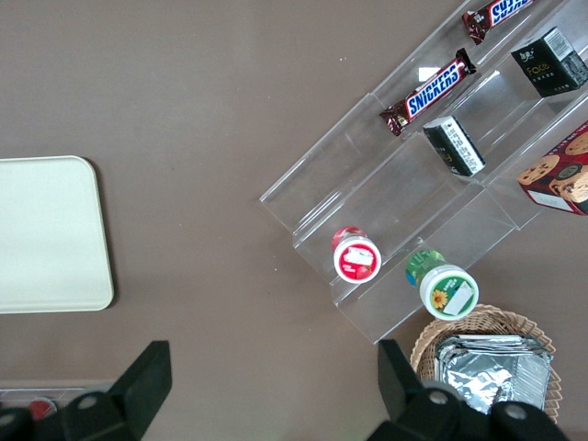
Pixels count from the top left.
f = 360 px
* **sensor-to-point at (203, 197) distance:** 58 cm
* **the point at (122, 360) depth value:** 64 cm
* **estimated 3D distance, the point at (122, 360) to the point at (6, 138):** 43 cm
